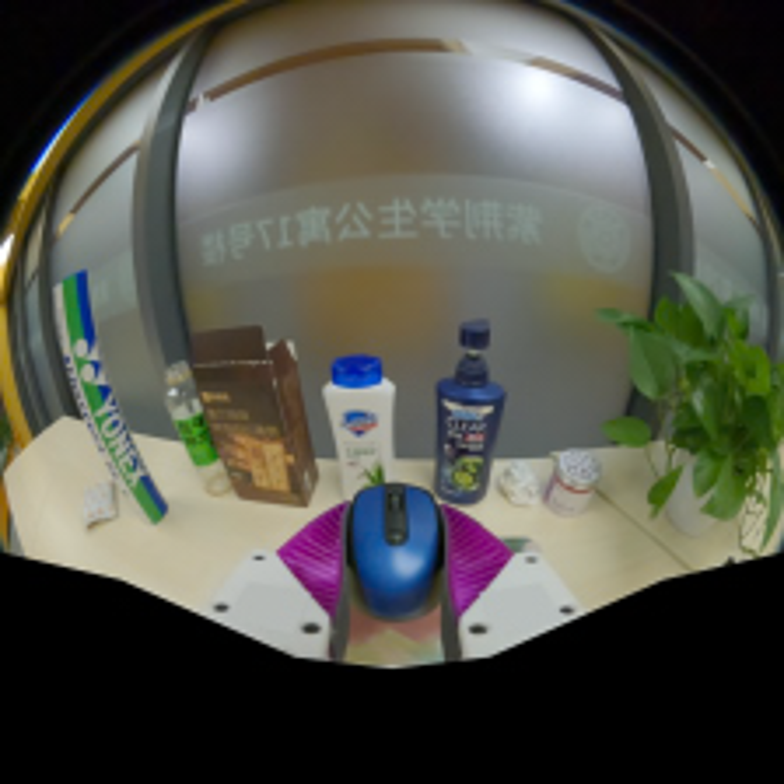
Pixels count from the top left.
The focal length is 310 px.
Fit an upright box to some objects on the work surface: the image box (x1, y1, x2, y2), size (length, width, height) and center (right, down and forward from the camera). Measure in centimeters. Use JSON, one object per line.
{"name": "crumpled white paper", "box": [500, 458, 542, 504], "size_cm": [5.5, 4.8, 3.9], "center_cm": [18.1, 13.4, 38.8]}

